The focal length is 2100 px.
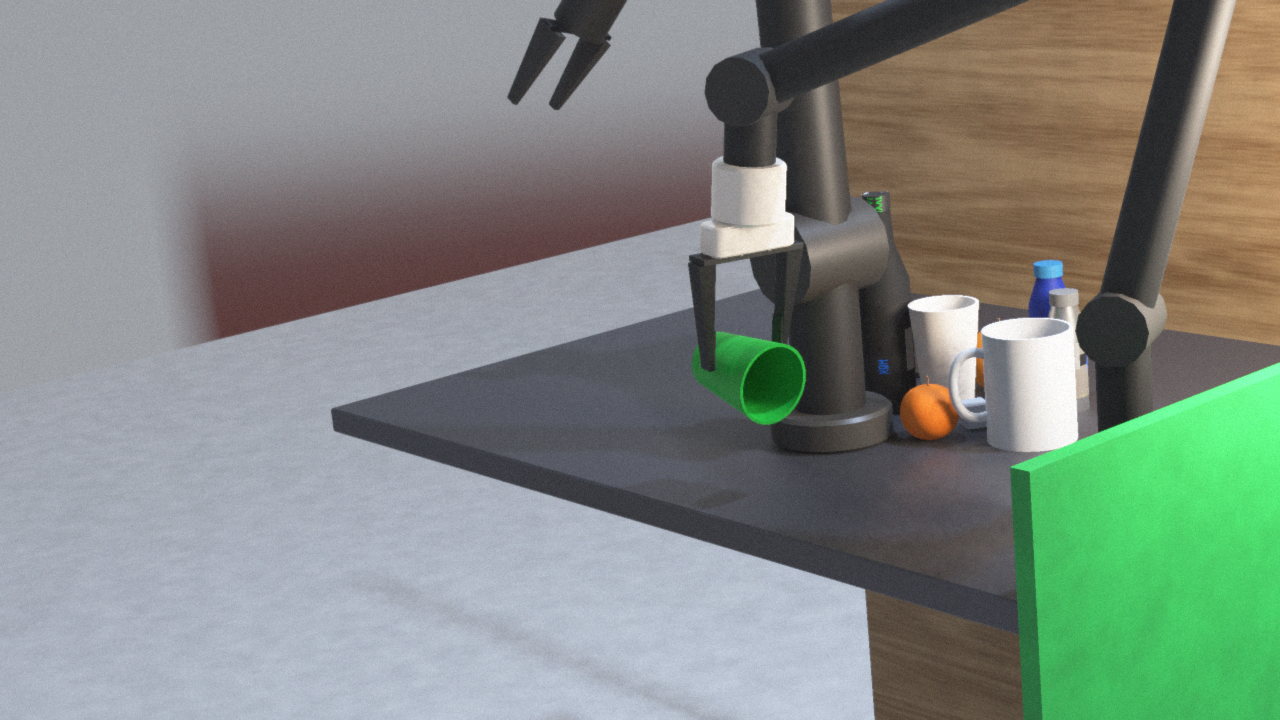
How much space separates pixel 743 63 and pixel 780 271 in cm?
22.1

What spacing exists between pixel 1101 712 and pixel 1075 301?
22.21 inches

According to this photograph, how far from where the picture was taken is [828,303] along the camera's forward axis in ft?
6.945

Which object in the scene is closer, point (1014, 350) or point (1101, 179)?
point (1014, 350)

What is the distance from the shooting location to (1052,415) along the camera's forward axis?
6.787 ft

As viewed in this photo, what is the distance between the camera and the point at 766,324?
2706mm

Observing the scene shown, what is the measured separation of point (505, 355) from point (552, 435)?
12.950 feet

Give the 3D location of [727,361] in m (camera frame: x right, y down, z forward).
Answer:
(0.082, 0.001, 1.978)

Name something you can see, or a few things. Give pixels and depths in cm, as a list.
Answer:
- cup (754, 376): 203.8 cm
- bottle (887, 320): 224.4 cm

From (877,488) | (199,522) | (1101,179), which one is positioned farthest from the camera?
(199,522)

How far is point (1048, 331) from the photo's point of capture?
6.970ft

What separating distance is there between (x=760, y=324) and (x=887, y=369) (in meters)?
0.468

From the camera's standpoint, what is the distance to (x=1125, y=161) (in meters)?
2.594

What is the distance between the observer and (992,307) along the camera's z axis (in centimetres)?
267.9

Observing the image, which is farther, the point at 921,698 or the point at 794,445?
the point at 921,698

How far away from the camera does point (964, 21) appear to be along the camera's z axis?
180.6 centimetres

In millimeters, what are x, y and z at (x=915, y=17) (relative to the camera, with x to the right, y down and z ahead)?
(238, -295, 1814)

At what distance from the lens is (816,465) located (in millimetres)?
2100
